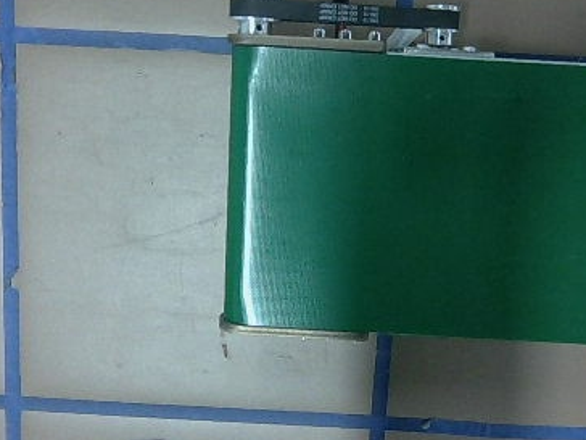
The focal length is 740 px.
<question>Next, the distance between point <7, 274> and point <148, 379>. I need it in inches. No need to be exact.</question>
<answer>4 inches.</answer>
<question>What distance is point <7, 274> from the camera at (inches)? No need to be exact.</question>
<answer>19 inches.</answer>
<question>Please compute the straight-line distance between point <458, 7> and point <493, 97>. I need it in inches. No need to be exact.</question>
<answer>3 inches.</answer>
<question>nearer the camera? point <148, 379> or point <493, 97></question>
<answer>Point <493, 97>.</answer>
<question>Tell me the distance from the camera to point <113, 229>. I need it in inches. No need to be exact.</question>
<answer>19 inches.</answer>
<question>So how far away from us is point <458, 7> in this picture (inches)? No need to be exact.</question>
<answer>17 inches.</answer>
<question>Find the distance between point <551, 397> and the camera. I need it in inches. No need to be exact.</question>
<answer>19 inches.</answer>
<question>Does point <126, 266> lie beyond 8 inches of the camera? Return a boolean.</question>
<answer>True</answer>
